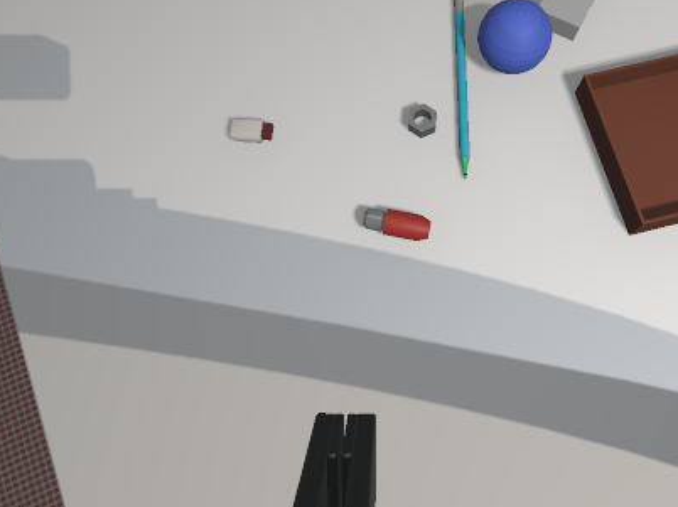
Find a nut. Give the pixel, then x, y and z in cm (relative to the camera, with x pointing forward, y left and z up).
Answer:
[425,113], at (41.1, -6.2, 9.8)

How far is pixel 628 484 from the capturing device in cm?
34.3

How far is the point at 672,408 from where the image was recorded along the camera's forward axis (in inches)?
13.80

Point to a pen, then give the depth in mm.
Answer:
(461, 85), 412 mm

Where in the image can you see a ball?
(515, 36)

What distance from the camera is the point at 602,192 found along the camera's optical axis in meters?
0.389

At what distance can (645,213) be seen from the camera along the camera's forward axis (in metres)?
0.379

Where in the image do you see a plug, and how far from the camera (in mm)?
(397, 224), 381 mm

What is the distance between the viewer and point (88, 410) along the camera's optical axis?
0.389 metres

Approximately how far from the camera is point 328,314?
38.8 centimetres

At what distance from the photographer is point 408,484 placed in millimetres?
357

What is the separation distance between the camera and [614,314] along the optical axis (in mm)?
368
